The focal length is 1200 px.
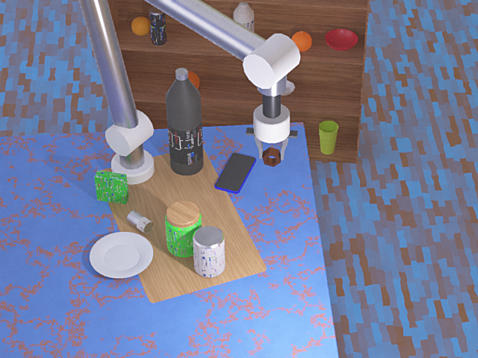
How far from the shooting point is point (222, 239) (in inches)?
110.76

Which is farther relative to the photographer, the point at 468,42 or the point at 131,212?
the point at 468,42

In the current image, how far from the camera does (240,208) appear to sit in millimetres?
3043

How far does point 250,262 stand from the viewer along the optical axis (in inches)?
114.39

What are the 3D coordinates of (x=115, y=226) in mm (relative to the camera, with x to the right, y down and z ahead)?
(-309, 119, 3002)

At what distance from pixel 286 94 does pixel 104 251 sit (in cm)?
143.1

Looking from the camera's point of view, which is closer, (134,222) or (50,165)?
(134,222)

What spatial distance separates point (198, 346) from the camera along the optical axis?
2721 mm

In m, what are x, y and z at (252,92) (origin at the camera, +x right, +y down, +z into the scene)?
(0.046, -0.304, 4.226)

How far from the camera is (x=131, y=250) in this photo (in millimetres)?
2936

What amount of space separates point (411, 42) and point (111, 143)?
2073mm

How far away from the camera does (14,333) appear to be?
2.757 m

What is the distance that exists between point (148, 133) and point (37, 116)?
60.93 inches

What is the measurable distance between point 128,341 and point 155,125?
1.804 meters

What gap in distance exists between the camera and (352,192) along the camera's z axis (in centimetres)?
418.3

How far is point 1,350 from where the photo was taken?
107.14 inches

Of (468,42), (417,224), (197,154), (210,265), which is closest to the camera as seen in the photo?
(210,265)
